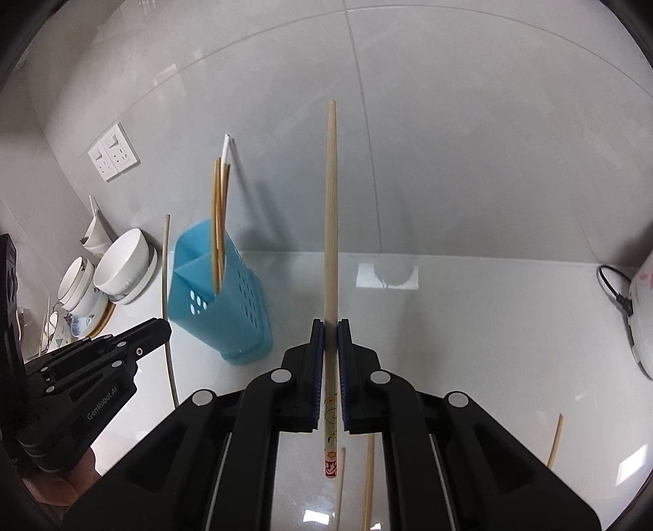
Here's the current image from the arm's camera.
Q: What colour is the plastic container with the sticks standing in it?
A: The container is light blue.
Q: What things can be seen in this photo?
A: Chopsticks, a plastic holder, bowls, wall sockets, a cable and black gripper parts.
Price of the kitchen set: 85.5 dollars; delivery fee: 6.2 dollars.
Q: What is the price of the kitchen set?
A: 85.5 dollars
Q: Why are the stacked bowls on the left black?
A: They aren't black; they're mostly white.
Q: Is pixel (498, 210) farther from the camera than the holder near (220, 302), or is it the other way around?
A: Pixel (498, 210).
